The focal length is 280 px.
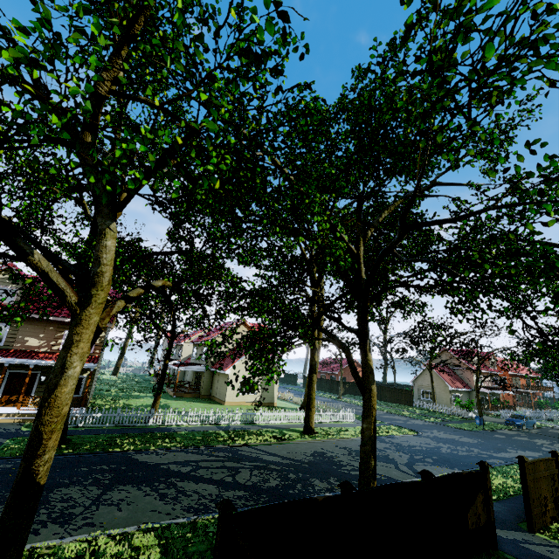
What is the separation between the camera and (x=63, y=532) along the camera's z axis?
747 centimetres

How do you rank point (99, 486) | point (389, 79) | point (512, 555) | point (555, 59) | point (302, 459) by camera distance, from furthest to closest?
point (302, 459), point (389, 79), point (99, 486), point (512, 555), point (555, 59)

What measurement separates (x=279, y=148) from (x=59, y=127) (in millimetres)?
5213

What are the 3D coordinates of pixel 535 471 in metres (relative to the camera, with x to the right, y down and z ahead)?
(9.37, 7.01, 10.22)

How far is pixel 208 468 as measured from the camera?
12547 millimetres

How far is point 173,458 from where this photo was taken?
1334 cm

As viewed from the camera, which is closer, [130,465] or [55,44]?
[55,44]

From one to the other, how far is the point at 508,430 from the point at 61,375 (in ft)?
136

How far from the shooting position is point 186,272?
1577 centimetres

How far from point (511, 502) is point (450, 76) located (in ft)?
52.3

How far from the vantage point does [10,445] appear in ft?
41.8

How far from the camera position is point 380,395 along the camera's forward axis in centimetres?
4697

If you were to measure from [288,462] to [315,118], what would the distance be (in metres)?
15.2

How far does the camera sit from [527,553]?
26.6 feet

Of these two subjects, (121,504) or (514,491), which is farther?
(514,491)

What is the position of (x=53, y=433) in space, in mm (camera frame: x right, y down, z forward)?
(-4705, 3212, 5824)

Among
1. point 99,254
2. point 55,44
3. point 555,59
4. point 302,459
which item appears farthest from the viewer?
point 302,459

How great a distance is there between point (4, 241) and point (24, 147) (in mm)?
2694

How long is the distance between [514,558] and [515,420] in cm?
3307

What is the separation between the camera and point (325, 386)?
54.8m

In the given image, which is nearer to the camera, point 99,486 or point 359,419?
point 99,486

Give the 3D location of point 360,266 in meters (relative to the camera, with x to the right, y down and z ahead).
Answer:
(3.63, -0.57, 12.57)

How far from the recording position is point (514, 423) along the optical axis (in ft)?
105
